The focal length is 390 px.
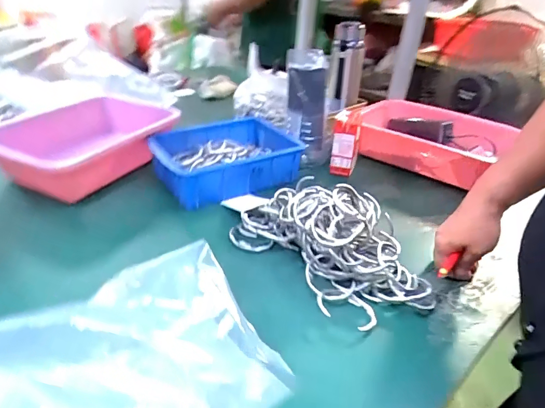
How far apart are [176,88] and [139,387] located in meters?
0.955

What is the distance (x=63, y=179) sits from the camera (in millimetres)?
576

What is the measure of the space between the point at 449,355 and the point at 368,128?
0.443 metres

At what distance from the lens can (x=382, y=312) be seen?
0.455 metres

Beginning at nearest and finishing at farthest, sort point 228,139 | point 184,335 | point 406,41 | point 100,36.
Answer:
point 184,335, point 228,139, point 406,41, point 100,36

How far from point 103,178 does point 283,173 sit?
0.298 meters

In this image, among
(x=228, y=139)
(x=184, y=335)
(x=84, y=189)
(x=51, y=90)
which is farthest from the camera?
(x=51, y=90)

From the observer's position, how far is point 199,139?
2.390 ft

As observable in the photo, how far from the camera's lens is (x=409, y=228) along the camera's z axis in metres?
0.620

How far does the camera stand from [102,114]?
2.477 ft

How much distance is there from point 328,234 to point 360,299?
8.6 centimetres

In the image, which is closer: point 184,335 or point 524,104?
point 184,335

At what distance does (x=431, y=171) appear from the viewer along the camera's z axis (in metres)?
0.743

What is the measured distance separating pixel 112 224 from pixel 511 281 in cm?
57.9

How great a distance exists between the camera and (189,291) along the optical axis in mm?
313

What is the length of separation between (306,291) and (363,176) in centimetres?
34.3

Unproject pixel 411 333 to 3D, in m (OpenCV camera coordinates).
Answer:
(0.154, 0.143, 0.431)

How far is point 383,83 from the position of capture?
2016 mm

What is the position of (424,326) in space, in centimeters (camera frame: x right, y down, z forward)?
(17.1, 13.9, 44.0)

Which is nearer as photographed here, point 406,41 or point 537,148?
point 537,148

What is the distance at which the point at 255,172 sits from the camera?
0.625 metres

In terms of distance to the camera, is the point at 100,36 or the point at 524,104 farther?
the point at 100,36

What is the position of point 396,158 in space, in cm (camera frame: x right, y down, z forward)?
(24.1, -8.8, 75.6)
